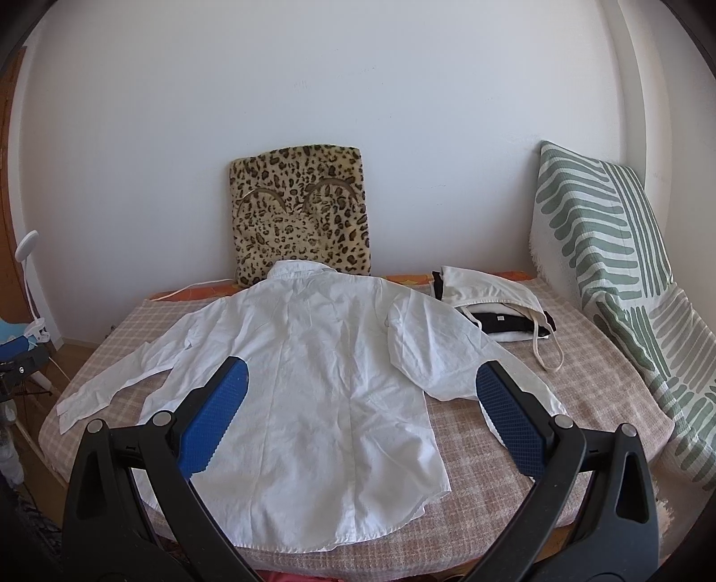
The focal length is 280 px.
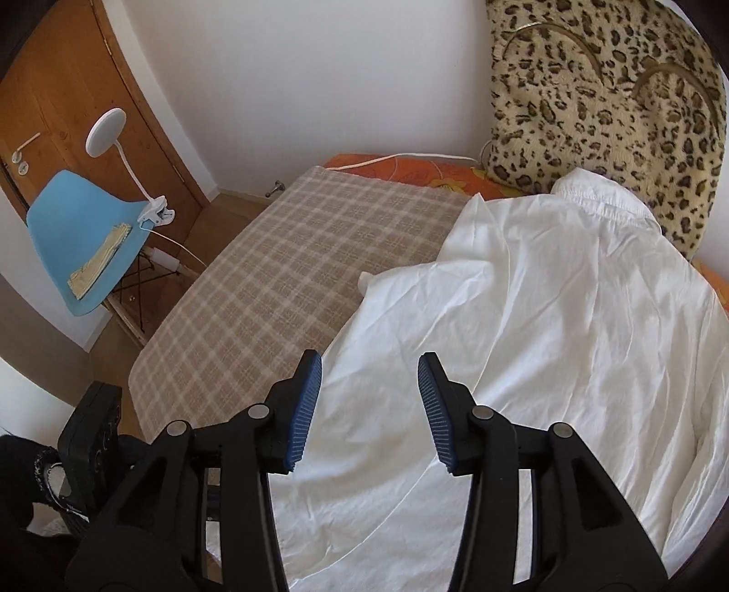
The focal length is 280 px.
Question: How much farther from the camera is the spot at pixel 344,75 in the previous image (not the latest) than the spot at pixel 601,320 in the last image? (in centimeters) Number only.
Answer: 38.4

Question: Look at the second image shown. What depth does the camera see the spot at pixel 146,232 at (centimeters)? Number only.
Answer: 56.4

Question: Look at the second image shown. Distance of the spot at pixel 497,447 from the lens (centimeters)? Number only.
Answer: 6.4

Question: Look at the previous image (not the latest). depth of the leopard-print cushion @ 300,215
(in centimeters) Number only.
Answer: 67.9

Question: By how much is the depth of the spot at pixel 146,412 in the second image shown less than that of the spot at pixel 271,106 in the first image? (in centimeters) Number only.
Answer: 30.4

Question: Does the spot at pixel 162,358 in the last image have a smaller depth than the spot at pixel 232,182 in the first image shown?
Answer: yes

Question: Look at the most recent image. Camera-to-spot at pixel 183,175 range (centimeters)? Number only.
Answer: 123.4

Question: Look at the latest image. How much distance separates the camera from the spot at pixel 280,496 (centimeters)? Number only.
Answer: 18.7

